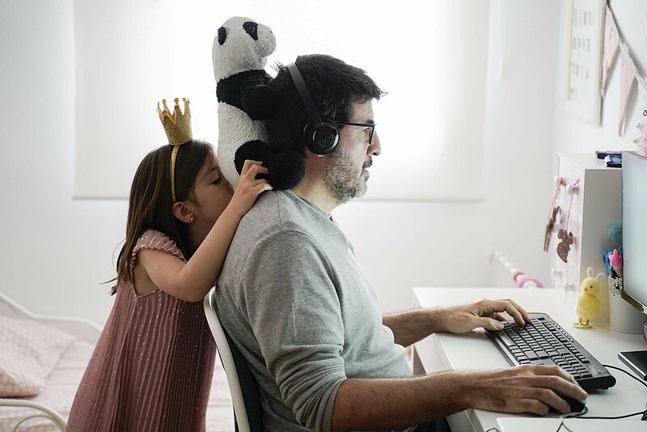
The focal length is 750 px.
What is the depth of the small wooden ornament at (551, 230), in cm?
195.0
